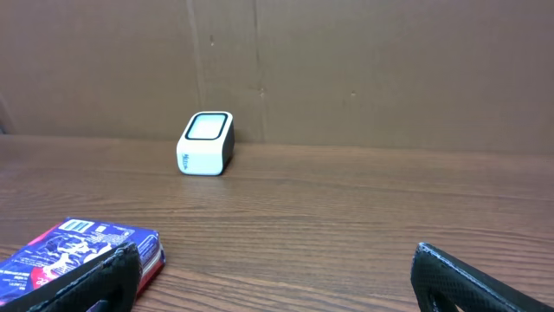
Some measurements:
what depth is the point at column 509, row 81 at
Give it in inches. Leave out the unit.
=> 20.0
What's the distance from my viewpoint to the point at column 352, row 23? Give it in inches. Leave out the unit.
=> 20.7
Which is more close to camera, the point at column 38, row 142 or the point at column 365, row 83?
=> point at column 365, row 83
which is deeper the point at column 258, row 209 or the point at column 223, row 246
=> point at column 258, row 209
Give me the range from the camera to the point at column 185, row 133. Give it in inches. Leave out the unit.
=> 21.3
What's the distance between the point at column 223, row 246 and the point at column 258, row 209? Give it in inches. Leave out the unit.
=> 3.5
